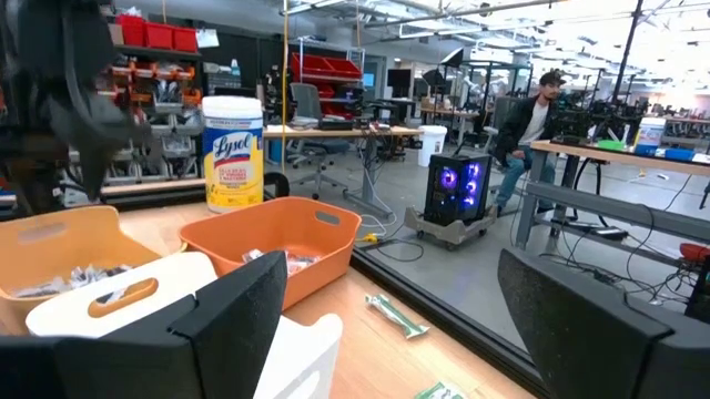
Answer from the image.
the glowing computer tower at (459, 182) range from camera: 2.434 meters.
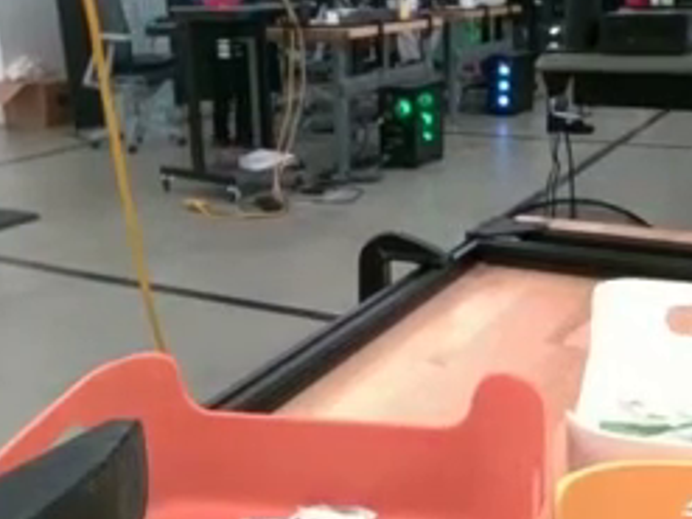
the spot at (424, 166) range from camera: 4.156 meters.
